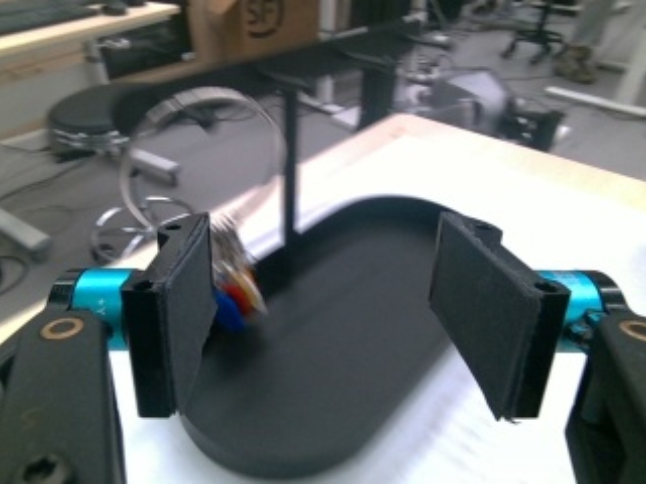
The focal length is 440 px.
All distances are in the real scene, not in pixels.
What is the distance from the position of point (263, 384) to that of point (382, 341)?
0.094 m

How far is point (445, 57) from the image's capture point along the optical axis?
3008 millimetres

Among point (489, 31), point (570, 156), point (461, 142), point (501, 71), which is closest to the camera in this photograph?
point (461, 142)

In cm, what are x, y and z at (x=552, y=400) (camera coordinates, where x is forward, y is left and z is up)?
(30.0, -14.9, -10.4)

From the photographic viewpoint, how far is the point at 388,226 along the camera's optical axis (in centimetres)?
44.5

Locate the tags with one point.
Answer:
(235, 287)

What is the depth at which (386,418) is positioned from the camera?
0.266 m

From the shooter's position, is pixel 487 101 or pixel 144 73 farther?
pixel 144 73

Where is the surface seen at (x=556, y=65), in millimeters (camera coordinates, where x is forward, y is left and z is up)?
(2858, -1450, 1106)

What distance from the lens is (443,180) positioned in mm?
525

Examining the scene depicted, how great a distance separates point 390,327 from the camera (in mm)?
344

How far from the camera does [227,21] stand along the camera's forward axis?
2.414m

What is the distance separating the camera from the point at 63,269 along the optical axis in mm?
1301

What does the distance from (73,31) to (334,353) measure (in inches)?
49.15

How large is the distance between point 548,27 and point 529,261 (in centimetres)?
356.4

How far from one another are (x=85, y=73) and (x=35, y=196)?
51.6 centimetres

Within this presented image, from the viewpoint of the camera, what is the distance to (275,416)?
28.0 centimetres

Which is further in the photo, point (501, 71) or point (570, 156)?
point (501, 71)
